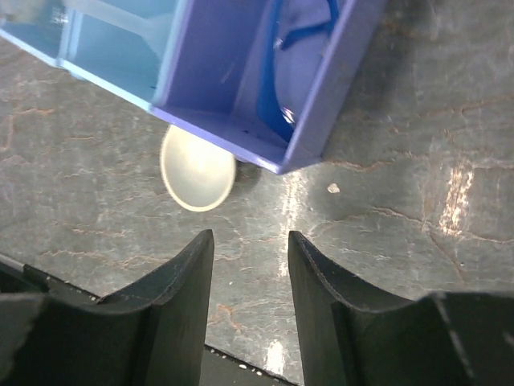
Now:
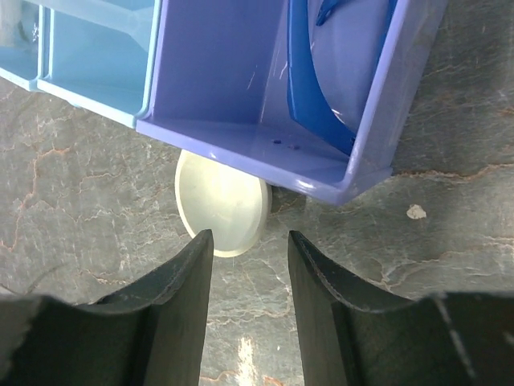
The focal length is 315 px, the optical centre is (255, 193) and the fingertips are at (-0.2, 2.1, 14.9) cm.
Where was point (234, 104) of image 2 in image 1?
[216, 97]
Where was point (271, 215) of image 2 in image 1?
[234, 183]
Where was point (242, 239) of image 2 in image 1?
[210, 199]
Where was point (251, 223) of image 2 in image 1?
[220, 188]
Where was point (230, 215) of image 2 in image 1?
[204, 180]
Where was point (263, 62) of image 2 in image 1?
[240, 66]
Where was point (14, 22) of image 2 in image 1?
[42, 8]
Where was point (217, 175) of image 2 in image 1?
[196, 148]
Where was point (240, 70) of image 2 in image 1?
[223, 72]
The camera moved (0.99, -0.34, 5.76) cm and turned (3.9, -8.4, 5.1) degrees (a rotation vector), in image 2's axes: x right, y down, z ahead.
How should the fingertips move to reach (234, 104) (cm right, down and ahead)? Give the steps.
In image 1: (216, 97)
Lens distortion: small
Corrected for the turn = (216, 97) rotated by (-3.9, 8.4, -5.1) degrees = (255, 122)
Disparity in x = 255 − 234 = 21 px
Pixels from centre = 255 − 255 = 0 px
Depth = (focal length × move right − pixels from centre × move ahead) ÷ disparity = (315 × 0.99 − 0 × 5.76) ÷ 21 = (311.85 − 0) ÷ 21 = 311.85 ÷ 21 = 14.9 cm
Right of the camera = (x − centre x) × depth ÷ focal length = (234 − 255) × 14.9 ÷ 315 = -1.0 cm
Down from the camera = (y − centre y) × depth ÷ focal length = (104 − 193) × 14.9 ÷ 315 = -4.2 cm
Offset = (right, down, depth) − fingertips = (-1.0, -4.2, 14.9) − (-0.2, 2.1, 14.9) = (-0.8, -6.3, 0.0) cm
If I closed now, would that point be between the fingertips? no
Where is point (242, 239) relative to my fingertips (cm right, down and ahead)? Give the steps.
In image 1: (210, 199)
Lens distortion: small
Corrected for the turn = (210, 199) rotated by (-3.9, 8.4, -5.1) degrees = (258, 222)
Disparity in y = 222 − 239 = -17 px
Pixels from centre = 222 − 193 = 29 px
Depth = (focal length × move down − pixels from centre × move ahead) ÷ disparity = (315 × (-0.34) − 29 × 5.76) ÷ (-17) = (-107.1 − 167.04) ÷ (-17) = -274.14 ÷ (-17) = 16.1 cm
Right of the camera = (x − centre x) × depth ÷ focal length = (242 − 255) × 16.1 ÷ 315 = -0.7 cm
Down from the camera = (y − centre y) × depth ÷ focal length = (239 − 193) × 16.1 ÷ 315 = 2.4 cm
Offset = (right, down, depth) − fingertips = (-0.7, 2.4, 16.1) − (-0.2, 2.1, 14.9) = (-0.5, 0.3, 1.2) cm
If I closed now, would that point be between the fingertips? maybe
